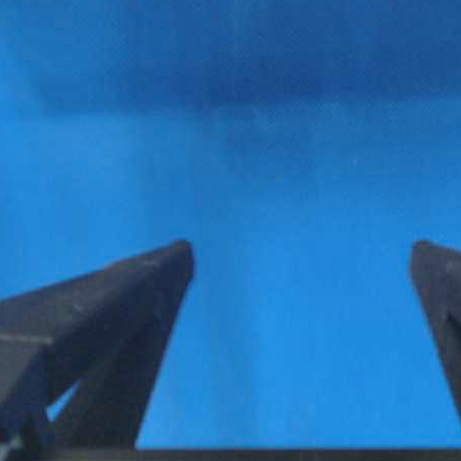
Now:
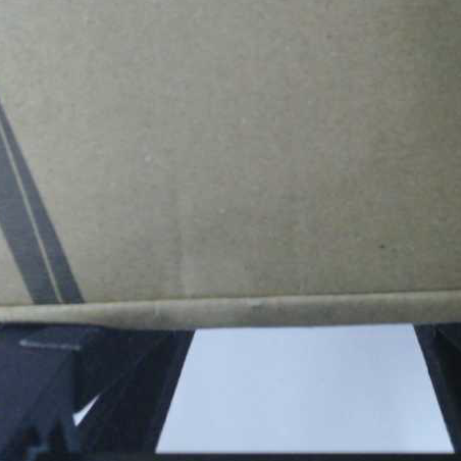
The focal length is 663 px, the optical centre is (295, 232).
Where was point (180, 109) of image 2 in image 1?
out of view
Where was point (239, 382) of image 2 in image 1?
out of view
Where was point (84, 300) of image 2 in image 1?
out of view
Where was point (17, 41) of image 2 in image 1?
out of view
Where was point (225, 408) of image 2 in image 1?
out of view
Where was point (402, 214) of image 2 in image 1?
out of view
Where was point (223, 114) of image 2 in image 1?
out of view
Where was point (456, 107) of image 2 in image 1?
out of view
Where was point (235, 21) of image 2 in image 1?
out of view
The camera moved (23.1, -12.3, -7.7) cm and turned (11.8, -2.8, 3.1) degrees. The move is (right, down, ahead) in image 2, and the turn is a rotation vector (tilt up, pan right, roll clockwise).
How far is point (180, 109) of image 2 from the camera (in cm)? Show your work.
Same point in image 1: out of view, so can't triangulate
Depth ≈ 8.9 cm
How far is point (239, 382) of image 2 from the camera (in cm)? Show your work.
Same point in image 1: out of view, so can't triangulate
Depth ≈ 30.5 cm
